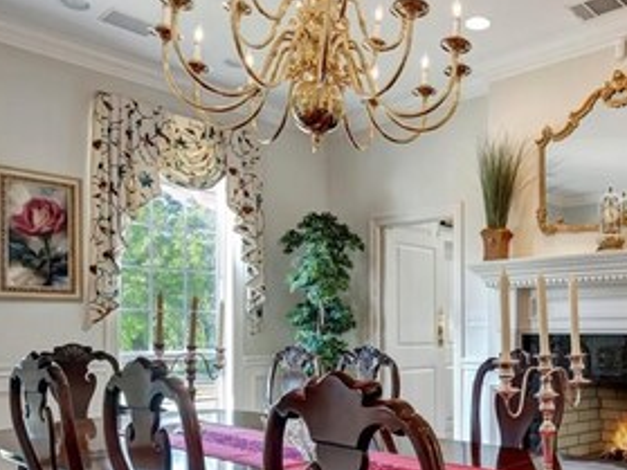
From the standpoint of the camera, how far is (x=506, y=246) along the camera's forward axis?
4.17 metres

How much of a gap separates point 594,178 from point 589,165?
92 mm

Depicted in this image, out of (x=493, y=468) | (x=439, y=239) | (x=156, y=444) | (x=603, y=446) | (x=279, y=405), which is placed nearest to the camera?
(x=279, y=405)

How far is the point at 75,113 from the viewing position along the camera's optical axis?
4.83m

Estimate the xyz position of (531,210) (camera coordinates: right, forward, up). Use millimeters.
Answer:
(1413, 4128, 164)

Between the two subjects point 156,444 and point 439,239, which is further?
point 439,239

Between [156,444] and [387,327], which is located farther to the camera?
[387,327]

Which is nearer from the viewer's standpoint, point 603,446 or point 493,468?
point 493,468

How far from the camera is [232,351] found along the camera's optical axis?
17.5 feet

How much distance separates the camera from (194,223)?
17.7 feet

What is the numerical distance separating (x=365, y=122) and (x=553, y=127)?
198cm

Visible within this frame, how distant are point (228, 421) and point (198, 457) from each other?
190cm

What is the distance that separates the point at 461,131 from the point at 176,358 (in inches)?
106

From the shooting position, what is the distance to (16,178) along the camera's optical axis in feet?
14.8

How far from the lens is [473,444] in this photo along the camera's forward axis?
2.34 m

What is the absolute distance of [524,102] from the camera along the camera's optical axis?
432 centimetres

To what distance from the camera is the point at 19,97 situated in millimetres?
4641

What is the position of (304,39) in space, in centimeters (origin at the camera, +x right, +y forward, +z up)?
(0, 253, 68)

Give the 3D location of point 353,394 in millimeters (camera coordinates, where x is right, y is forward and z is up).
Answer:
(67, 1050, -260)

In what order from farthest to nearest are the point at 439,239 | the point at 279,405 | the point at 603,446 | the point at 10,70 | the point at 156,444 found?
the point at 439,239, the point at 10,70, the point at 603,446, the point at 156,444, the point at 279,405

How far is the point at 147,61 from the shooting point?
16.7 ft

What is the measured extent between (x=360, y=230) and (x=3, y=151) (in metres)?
2.54

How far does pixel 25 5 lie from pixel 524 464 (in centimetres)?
387
